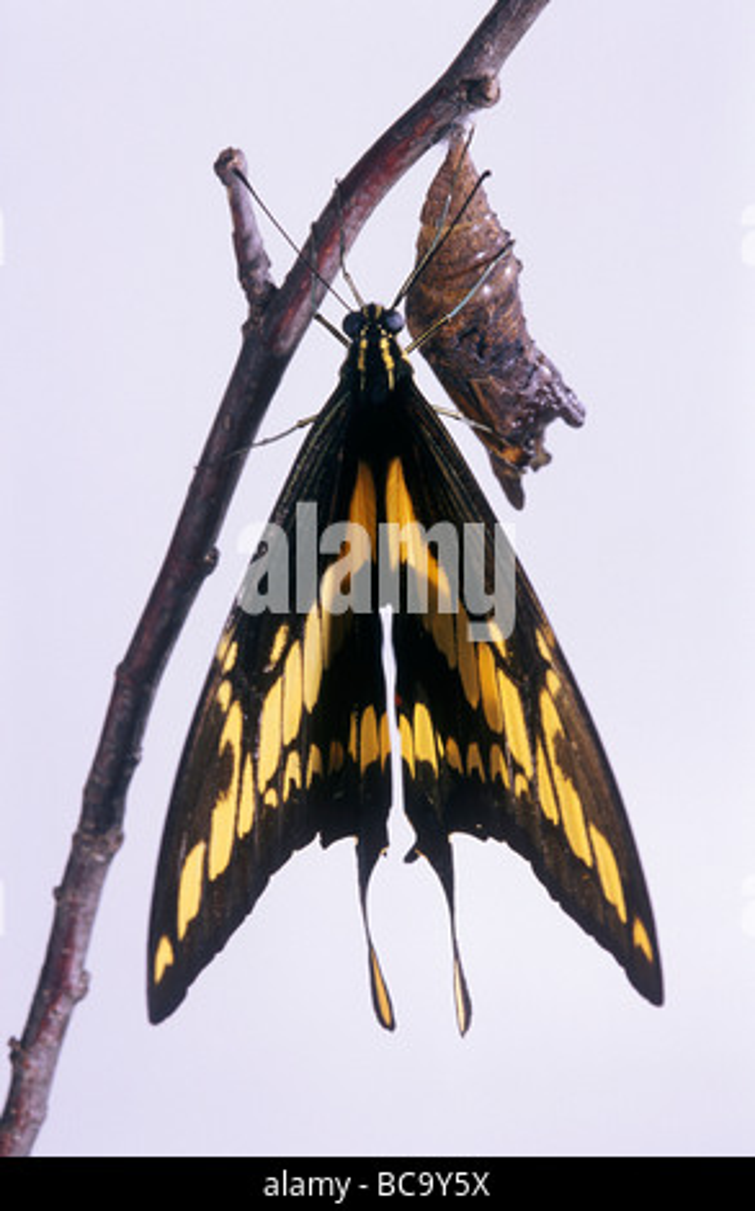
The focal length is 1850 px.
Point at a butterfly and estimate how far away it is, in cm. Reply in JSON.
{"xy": [338, 717], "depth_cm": 18.4}
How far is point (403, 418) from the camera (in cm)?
18.1
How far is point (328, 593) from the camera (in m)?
0.184
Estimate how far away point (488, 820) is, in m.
0.182
